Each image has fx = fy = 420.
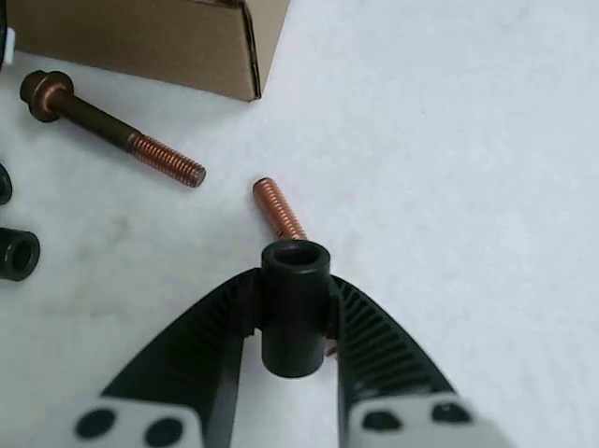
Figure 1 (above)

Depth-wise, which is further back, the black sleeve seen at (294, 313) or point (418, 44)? point (418, 44)
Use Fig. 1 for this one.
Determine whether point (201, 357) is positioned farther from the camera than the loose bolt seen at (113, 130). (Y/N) N
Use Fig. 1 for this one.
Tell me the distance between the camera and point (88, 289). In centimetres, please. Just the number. 15.4
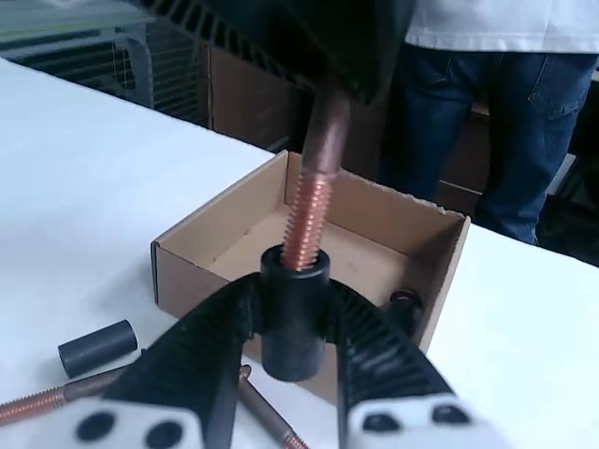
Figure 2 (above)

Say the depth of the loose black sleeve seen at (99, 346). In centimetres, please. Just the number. 22.5
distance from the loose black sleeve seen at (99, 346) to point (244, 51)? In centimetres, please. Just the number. 18.3
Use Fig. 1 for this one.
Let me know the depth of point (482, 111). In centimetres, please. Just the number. 17.5
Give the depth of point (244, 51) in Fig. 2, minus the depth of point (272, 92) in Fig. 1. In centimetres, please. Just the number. -6.2
